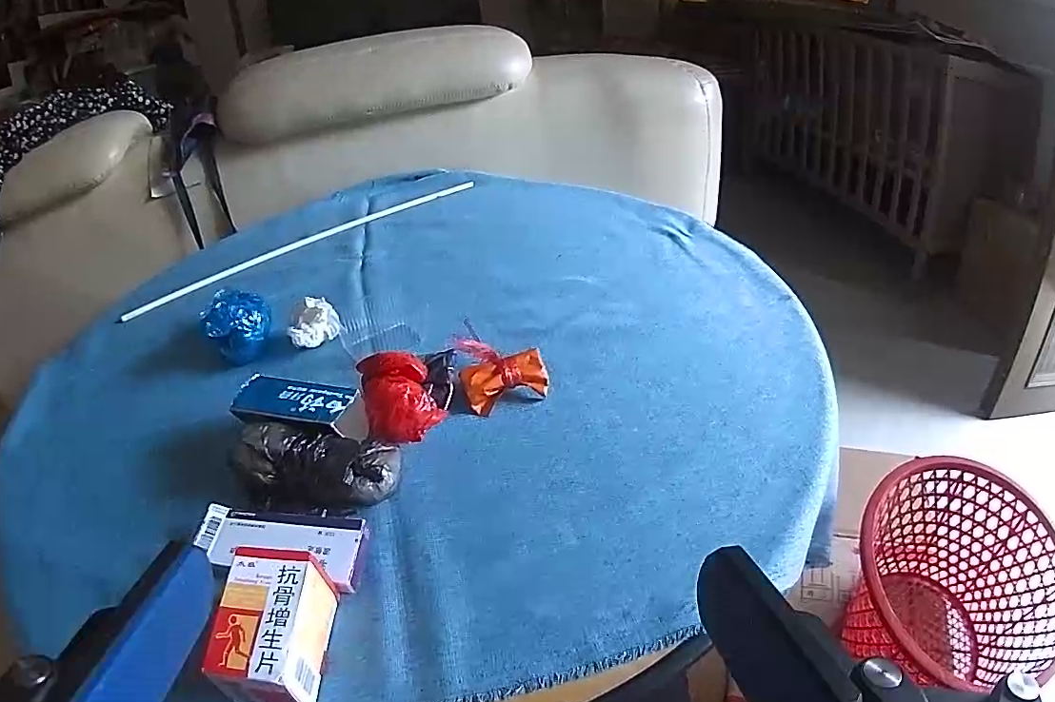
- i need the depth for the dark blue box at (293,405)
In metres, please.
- 0.409 metres.
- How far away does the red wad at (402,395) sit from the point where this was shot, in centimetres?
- 41.6 centimetres.
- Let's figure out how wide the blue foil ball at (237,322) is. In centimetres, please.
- 6.8 centimetres.
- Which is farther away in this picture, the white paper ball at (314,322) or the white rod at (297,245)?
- The white rod.
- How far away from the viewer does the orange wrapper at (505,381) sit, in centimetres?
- 45.9 centimetres.
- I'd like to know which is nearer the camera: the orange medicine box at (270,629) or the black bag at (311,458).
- The orange medicine box.
